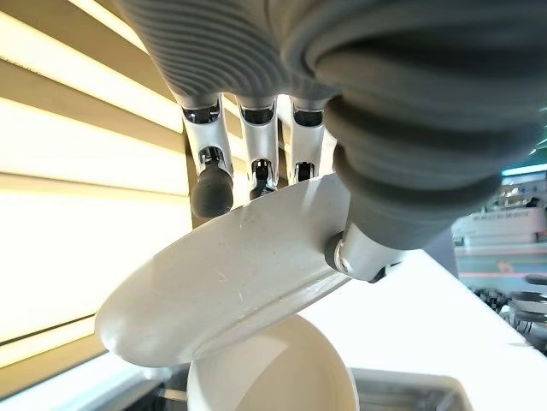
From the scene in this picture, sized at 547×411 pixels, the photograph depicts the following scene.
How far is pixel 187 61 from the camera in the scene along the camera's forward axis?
7.7 centimetres

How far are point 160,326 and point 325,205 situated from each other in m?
0.099

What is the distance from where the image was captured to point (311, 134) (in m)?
0.145

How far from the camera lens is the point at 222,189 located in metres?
0.129

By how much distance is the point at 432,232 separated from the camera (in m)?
0.072

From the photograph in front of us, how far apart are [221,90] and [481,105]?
0.241 feet

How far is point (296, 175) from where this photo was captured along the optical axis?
0.168m

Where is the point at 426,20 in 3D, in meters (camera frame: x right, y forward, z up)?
(0.023, 0.042, 0.031)

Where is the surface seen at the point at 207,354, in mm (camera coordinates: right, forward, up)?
(-47, 175, -86)

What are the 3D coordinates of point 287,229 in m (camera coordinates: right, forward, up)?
(0.003, 0.116, -0.004)

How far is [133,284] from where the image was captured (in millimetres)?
126

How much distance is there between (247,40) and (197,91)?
0.033m

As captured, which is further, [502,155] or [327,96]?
[327,96]

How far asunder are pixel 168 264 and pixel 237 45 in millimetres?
90

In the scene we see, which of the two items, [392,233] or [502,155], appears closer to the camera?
[502,155]

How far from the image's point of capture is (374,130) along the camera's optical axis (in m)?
0.056

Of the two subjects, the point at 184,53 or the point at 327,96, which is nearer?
the point at 184,53

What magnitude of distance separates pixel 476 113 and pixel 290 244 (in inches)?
3.23

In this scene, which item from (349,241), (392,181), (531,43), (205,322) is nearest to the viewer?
(531,43)

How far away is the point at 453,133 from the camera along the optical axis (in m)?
0.051

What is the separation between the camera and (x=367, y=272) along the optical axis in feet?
0.321

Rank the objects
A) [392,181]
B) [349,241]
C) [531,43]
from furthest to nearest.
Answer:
[349,241], [392,181], [531,43]

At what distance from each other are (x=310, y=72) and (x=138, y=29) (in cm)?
4.7
